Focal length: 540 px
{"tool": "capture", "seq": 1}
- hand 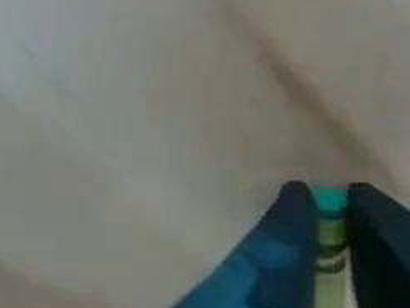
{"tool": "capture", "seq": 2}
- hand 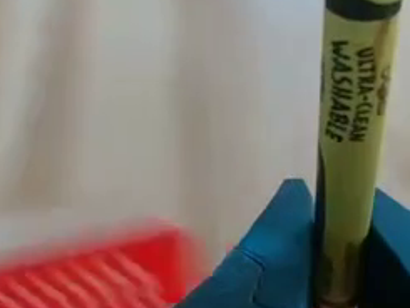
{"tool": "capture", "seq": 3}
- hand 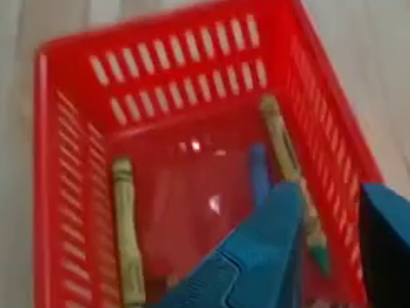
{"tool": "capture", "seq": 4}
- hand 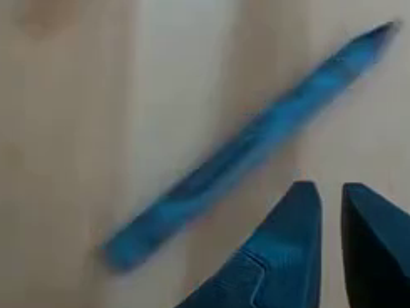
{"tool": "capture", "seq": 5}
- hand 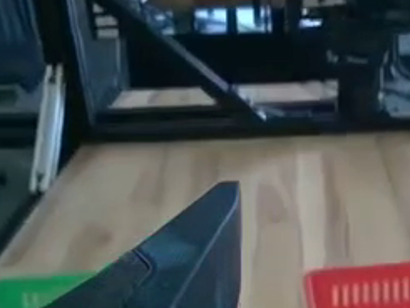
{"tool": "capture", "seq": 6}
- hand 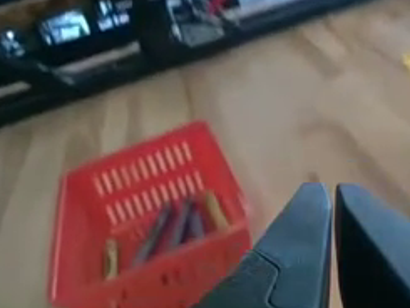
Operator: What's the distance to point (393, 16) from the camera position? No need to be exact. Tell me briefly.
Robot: The camera is 25 in from point (393, 16).
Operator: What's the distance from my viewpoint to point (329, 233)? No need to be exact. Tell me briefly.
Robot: Close to 3 in.
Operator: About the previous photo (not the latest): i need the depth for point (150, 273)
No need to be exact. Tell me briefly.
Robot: The camera is 3 in from point (150, 273).
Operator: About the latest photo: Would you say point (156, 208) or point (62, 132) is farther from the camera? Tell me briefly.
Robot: Point (62, 132) is further away.
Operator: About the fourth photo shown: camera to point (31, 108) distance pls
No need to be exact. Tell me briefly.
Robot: 4 in, roughly.
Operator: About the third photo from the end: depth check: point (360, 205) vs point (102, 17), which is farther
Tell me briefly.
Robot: Point (102, 17) is the farther one.
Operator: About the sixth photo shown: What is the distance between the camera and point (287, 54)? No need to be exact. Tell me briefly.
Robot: The camera is 25 in from point (287, 54).
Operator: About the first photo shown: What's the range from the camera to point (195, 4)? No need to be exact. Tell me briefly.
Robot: It's roughly 4 in from the lens.
